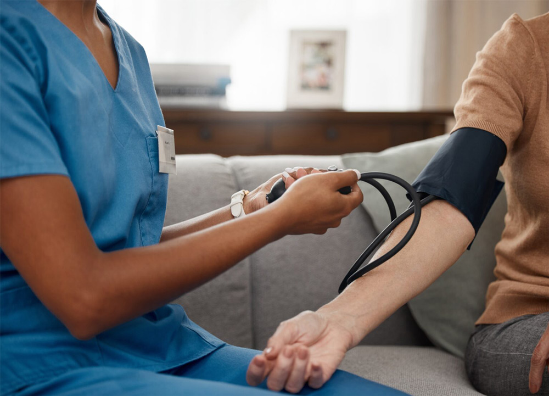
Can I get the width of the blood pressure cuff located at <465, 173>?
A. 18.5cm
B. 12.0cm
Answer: B
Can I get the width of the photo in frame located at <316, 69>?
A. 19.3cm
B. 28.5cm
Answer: A
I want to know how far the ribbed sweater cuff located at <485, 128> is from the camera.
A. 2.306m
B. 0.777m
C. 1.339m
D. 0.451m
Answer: C
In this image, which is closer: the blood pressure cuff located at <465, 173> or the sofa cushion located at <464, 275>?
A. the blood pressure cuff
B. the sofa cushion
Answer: A
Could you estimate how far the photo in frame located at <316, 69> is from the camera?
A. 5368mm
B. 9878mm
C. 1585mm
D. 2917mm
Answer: D
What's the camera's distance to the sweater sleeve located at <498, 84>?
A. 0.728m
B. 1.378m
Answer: B
